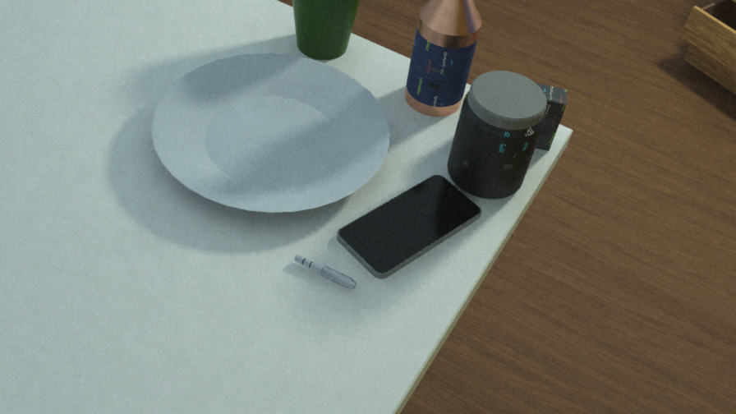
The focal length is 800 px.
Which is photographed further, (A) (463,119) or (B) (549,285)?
(B) (549,285)

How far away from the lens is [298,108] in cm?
91.5

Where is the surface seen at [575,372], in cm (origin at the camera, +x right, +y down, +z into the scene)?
(38.5, 30.8, 149.1)

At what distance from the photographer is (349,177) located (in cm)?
83.1

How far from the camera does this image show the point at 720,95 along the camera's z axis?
6.994 feet

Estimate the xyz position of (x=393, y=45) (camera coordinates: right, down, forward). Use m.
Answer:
(0.068, -0.427, 2.122)

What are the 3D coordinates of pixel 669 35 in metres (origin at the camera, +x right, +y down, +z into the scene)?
(0.866, -0.491, 2.302)

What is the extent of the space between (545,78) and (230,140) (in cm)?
140.2

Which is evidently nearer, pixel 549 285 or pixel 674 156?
pixel 549 285

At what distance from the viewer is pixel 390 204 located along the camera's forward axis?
2.699ft

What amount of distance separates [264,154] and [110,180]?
0.159 meters

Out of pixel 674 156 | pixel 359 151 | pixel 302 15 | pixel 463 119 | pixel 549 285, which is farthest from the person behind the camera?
pixel 674 156

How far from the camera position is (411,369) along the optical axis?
70.2 centimetres

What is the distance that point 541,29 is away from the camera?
224.9cm

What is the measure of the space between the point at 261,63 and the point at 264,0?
163 mm

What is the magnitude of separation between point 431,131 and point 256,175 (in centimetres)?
21.4

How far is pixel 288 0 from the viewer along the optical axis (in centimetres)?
221.0

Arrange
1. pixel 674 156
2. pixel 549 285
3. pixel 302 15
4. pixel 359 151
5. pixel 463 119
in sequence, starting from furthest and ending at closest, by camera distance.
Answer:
pixel 674 156 > pixel 549 285 > pixel 302 15 > pixel 359 151 > pixel 463 119

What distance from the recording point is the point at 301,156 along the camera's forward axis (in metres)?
0.862

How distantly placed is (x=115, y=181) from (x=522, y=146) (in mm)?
411

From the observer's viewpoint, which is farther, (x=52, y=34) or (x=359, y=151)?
(x=52, y=34)

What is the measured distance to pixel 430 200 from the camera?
0.833 m

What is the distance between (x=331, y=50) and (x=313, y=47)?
2.2 cm
